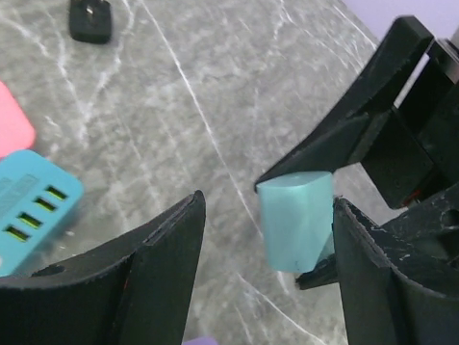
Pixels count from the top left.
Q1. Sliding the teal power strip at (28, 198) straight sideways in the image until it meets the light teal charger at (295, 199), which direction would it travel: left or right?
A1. right

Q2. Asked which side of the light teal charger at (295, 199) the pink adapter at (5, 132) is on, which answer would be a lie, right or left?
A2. right

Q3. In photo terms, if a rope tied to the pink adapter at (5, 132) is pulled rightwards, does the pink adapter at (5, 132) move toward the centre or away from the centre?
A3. toward the centre

